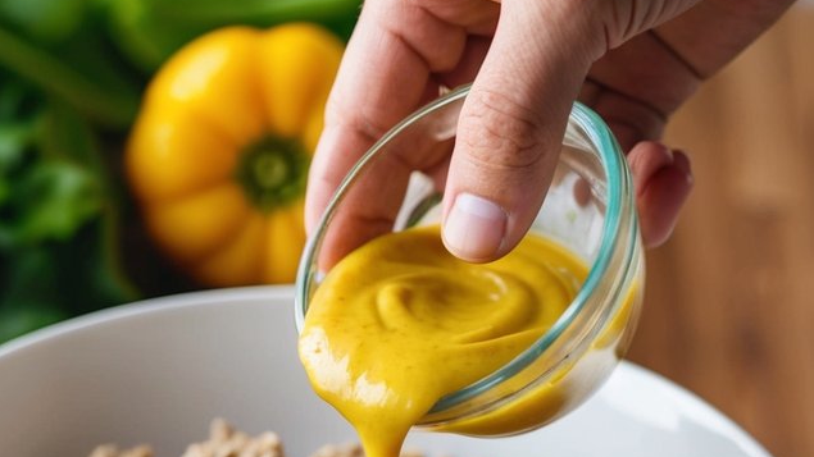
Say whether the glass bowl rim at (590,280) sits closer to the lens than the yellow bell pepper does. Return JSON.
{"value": true}
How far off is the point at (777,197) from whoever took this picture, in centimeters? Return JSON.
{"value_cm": 90.8}
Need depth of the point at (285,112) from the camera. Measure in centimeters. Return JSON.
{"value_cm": 84.2}
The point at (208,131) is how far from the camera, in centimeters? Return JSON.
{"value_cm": 83.6}
